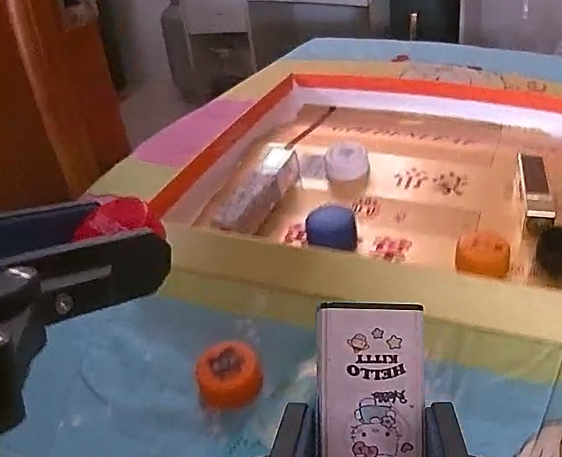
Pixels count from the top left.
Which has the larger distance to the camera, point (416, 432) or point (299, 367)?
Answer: Point (299, 367).
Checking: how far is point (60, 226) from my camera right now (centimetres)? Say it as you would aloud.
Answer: Sixteen centimetres.
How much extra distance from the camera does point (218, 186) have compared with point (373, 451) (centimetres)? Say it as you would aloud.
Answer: Twenty-six centimetres.
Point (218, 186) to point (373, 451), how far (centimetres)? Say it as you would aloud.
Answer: Twenty-eight centimetres.
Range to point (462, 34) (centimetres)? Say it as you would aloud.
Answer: One hundred sixty-one centimetres.
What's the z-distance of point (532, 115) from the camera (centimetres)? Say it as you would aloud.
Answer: Thirty-seven centimetres.
